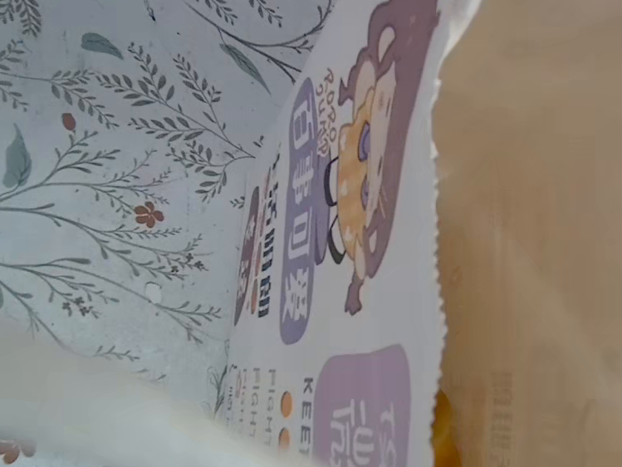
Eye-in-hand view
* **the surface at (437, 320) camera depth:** 3.4 inches
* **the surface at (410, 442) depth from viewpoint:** 3.6 inches
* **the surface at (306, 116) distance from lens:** 7.4 inches
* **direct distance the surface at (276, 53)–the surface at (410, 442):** 13.1 inches
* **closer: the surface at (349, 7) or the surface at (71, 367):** the surface at (349, 7)
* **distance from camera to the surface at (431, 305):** 3.5 inches
